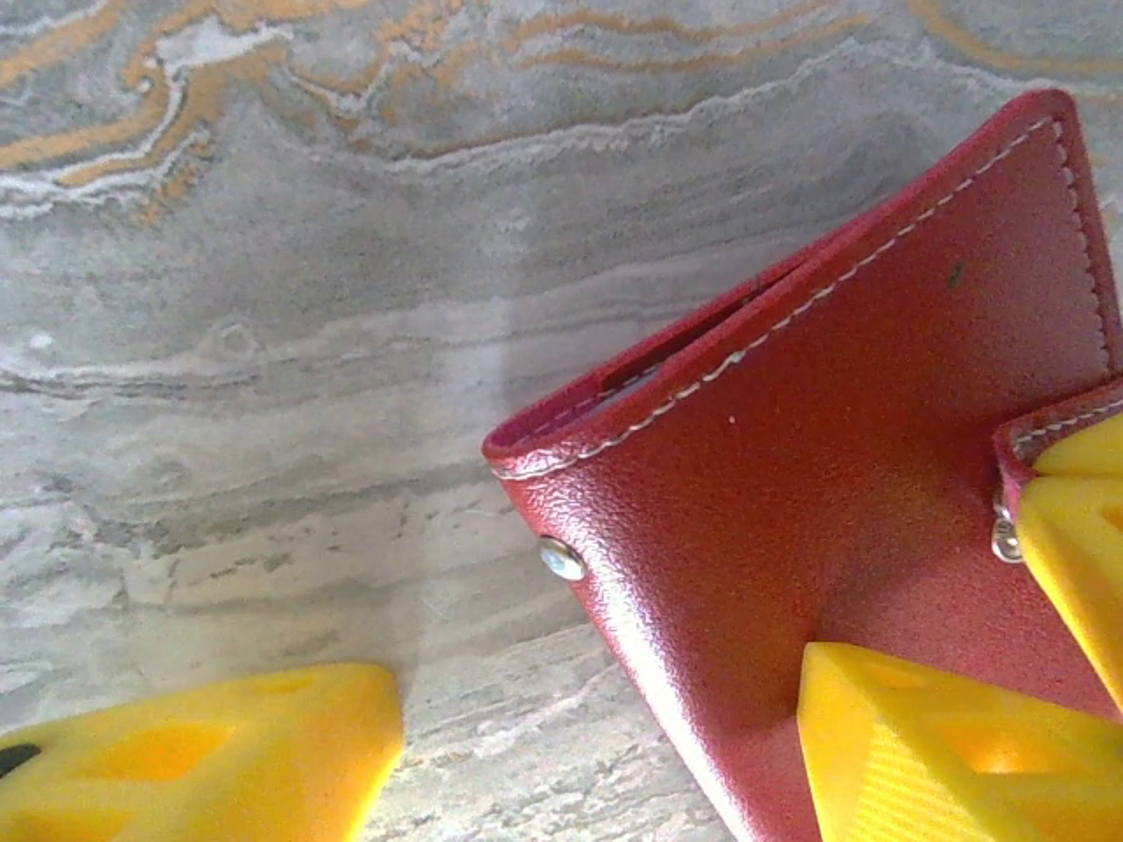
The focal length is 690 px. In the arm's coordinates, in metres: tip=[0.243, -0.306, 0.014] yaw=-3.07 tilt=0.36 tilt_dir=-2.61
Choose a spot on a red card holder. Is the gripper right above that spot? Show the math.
Red card holder: pixel (769, 481)
Spot straight below the gripper: (569, 661)
Offset right in the image ≈ 0.020 m
Offset up in the image ≈ 0.031 m
Image right, in the arm's axes = (cos(yaw), sin(yaw)) = (cos(-3.07), sin(-3.07)) = (-0.997, -0.072)
Image up, in the arm's axes = (-sin(yaw), cos(yaw)) = (0.072, -0.997)
Move = offset right × image right + offset up × image up = 0.020 × (-0.997, -0.072) + 0.031 × (0.072, -0.997) = (-0.018, -0.032) m
New position = tip + move = (0.243, -0.306) + (-0.018, -0.032) = (0.225, -0.338) m
Length of the move = √((-0.018)² + (-0.032)²) = 0.037 m
Lined up (within 0.02 m)? 0.037 ≥ 0.02, so no
